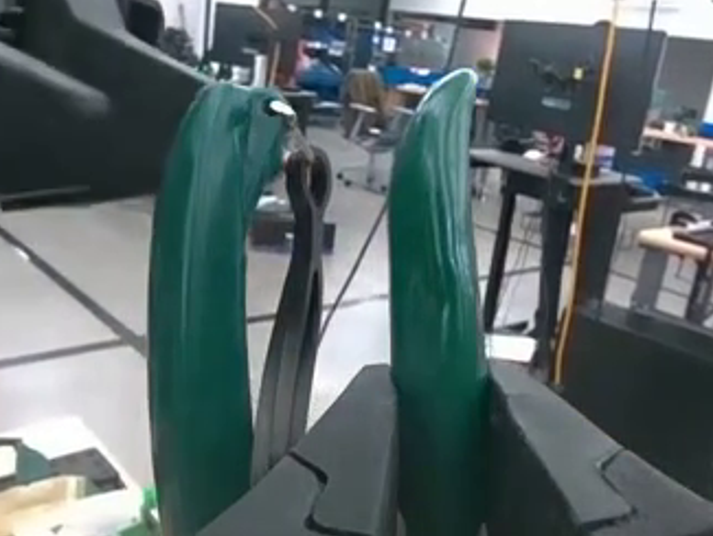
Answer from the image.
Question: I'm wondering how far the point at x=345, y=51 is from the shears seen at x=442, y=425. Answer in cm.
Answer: 568.2

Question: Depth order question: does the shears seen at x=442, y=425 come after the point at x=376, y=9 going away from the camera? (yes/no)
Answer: No

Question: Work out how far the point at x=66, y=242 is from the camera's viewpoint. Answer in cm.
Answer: 421.5

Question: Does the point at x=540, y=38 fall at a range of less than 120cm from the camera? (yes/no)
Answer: No

